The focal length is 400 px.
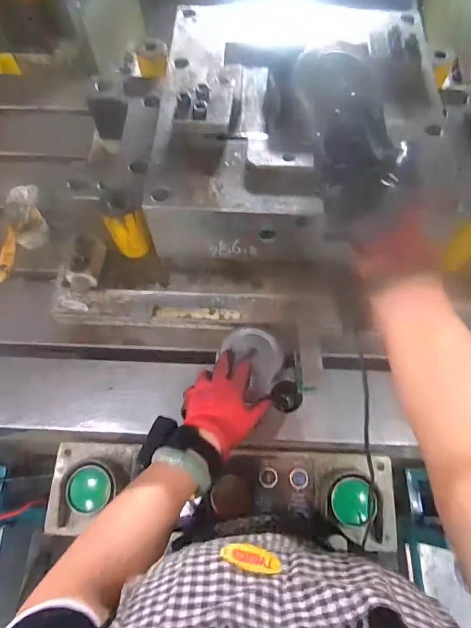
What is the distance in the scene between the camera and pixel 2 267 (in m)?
0.681

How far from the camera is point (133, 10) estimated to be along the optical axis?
4.298 feet

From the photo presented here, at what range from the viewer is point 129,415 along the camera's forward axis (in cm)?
65.1

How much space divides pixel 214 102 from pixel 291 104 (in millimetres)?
98

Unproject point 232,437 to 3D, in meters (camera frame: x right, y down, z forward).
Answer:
(-0.004, 0.151, 0.487)

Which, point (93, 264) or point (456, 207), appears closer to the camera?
point (456, 207)

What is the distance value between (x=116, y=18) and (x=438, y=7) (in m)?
0.992

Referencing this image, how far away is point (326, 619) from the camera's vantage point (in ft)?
0.829

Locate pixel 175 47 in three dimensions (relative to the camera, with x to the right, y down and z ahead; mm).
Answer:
(-89, -396, 592)

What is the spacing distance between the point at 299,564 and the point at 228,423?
0.689 ft

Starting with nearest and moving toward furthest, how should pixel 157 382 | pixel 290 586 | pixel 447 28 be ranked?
pixel 290 586 → pixel 157 382 → pixel 447 28

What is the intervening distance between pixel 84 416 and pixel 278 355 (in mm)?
325

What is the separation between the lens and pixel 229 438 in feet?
1.588

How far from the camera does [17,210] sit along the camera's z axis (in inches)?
28.23

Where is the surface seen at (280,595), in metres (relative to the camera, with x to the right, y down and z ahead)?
(0.031, 0.198, 0.280)

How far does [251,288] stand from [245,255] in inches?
2.24

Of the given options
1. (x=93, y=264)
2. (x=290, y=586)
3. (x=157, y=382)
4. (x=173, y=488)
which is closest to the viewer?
(x=290, y=586)

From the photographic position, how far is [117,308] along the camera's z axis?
2.242ft

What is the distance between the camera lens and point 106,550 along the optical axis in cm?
35.5

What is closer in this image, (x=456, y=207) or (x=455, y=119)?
(x=456, y=207)

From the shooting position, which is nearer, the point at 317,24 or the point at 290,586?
the point at 290,586

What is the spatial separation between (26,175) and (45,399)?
0.668 meters

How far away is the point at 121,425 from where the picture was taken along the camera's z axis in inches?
25.43
